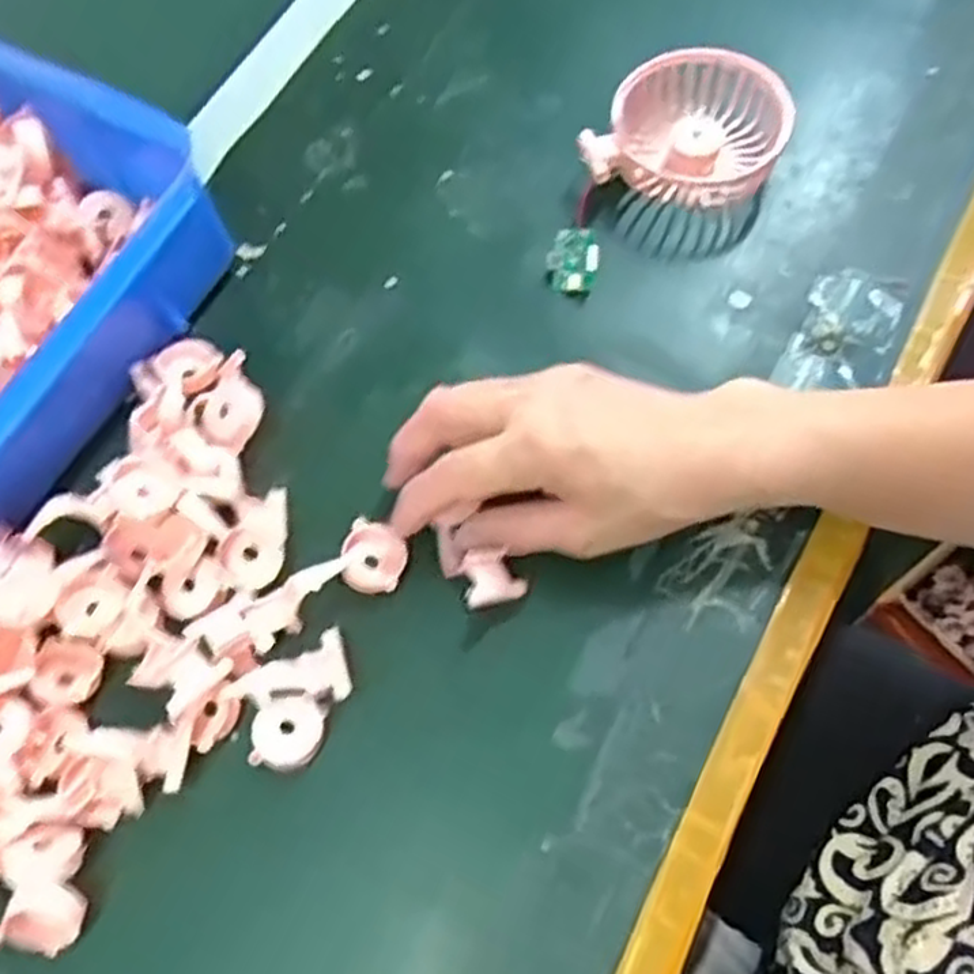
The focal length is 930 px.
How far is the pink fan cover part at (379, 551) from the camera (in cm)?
42.2
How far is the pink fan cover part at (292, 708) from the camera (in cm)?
39.8
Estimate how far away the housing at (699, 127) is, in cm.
50.3
